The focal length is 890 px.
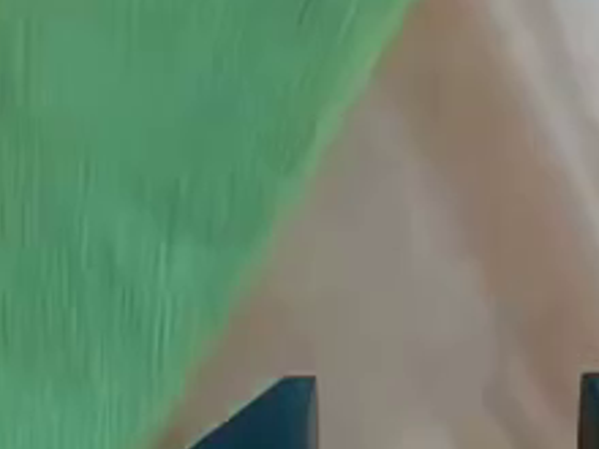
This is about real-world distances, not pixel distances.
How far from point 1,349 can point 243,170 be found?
6.1 cm

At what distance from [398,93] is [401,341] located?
2.29 inches

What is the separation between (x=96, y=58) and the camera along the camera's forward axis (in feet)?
0.588

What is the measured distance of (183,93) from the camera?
0.610 feet

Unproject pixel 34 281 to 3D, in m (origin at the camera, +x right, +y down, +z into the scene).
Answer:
(-0.052, 0.011, 0.177)

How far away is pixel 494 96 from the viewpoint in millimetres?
214

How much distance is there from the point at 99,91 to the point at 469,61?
87 millimetres

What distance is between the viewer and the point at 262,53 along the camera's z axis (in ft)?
0.629

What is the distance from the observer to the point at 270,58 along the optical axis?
0.631 feet

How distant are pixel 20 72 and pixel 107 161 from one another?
0.076 ft

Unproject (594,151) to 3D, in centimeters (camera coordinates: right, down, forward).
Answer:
(7.8, -1.9, 22.6)

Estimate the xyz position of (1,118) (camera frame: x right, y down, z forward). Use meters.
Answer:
(-0.056, -0.020, 0.173)

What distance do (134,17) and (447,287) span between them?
0.094m

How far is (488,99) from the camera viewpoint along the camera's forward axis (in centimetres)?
21.3

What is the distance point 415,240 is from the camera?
20.8 centimetres

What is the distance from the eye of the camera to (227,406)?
19.4 cm

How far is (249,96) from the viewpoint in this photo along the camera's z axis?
0.627 ft

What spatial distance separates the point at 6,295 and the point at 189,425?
47mm
